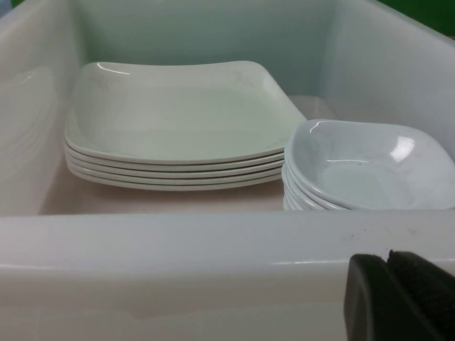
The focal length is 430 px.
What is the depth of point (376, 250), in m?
0.129
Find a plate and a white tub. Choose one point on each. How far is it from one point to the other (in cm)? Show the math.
Plate: at (210, 112), depth ≈ 46.8 cm
White tub: at (186, 275), depth ≈ 12.5 cm
Gap across the image ≈ 9.8 cm
Depth gap = 46.8 - 12.5 = 34.3 cm
Distance = √(gap across the image² + depth gap²) = √(9.8² + 34.3²) = 35.7 cm
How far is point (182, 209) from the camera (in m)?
0.370
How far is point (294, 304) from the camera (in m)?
0.132
